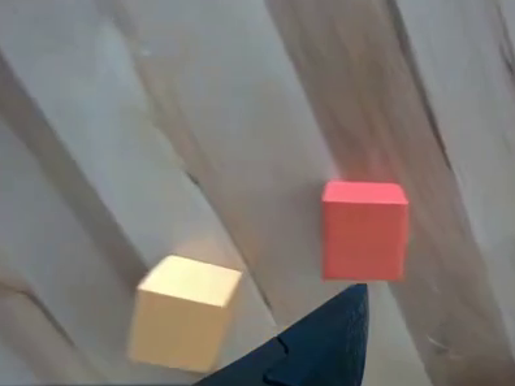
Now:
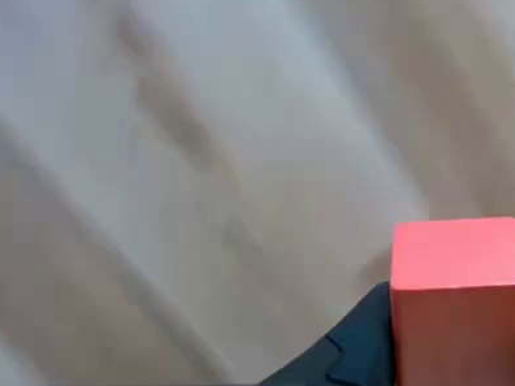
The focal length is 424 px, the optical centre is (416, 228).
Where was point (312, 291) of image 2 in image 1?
out of view
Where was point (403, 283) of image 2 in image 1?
moved
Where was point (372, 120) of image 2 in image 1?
out of view
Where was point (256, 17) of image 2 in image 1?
out of view
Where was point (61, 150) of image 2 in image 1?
out of view
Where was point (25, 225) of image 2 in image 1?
out of view
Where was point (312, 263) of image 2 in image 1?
out of view
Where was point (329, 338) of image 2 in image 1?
on the gripper
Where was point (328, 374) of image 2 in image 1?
on the gripper
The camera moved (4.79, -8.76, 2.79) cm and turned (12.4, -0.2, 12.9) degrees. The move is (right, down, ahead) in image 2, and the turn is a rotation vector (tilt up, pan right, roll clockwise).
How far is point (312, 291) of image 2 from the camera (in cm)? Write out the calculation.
Match in image 1: out of view, so can't triangulate
Depth ≈ 13.9 cm
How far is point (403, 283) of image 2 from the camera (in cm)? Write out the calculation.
Match in image 1: it moved, so can't triangulate
Depth ≈ 7.6 cm
